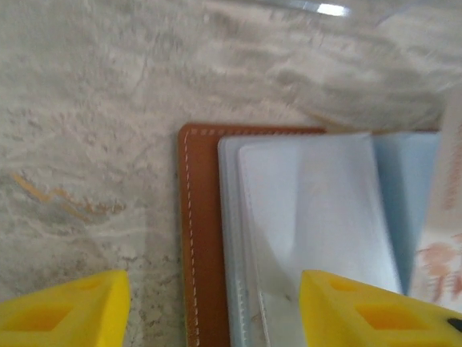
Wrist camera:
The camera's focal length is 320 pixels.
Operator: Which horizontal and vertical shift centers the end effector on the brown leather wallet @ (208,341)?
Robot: Move 0.2 centimeters to the left and 1.9 centimeters down to align with the brown leather wallet @ (208,341).
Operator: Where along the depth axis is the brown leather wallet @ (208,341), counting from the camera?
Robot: That's 9.8 centimeters.
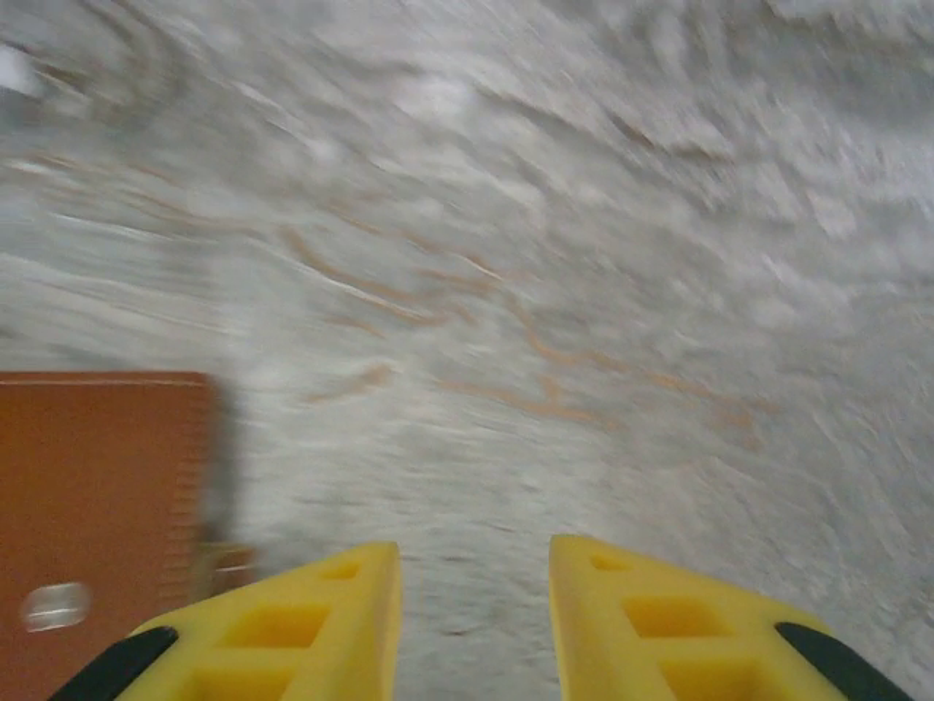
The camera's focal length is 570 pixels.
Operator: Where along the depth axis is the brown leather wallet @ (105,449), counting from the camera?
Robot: That's 14.1 centimeters.
